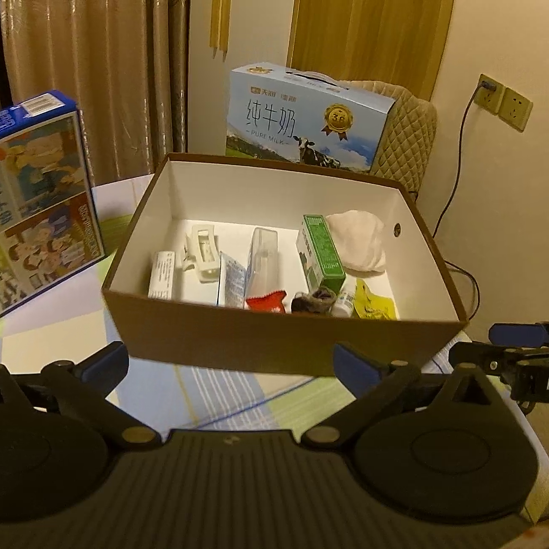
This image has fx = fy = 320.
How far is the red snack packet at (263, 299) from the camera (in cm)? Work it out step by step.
Actual size ~ 4.1 cm
Endpoints: (246, 299), (281, 301)
Size in pixels = sqrt((281 - 246)**2 + (301 - 299)**2) = 35 px
Distance = focal length * actual size / size in pixels = 320 * 4.1 / 35 = 37.5 cm
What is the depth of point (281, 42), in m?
0.52
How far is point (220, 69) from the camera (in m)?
0.85
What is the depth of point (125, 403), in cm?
29.0
